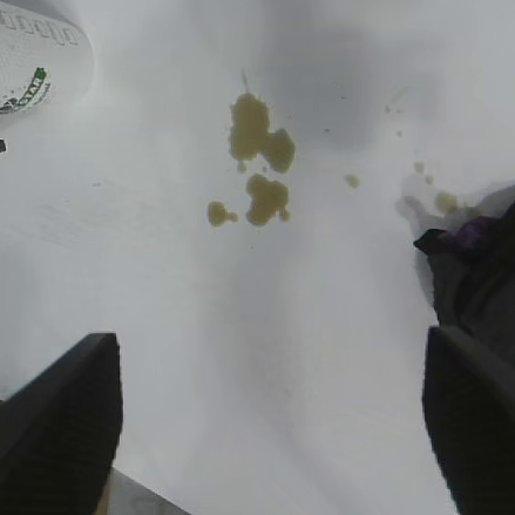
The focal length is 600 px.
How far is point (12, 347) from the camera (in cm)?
47.2
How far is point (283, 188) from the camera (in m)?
0.353
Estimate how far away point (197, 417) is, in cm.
40.5
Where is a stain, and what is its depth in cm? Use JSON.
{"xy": [269, 195], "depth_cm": 35.8}
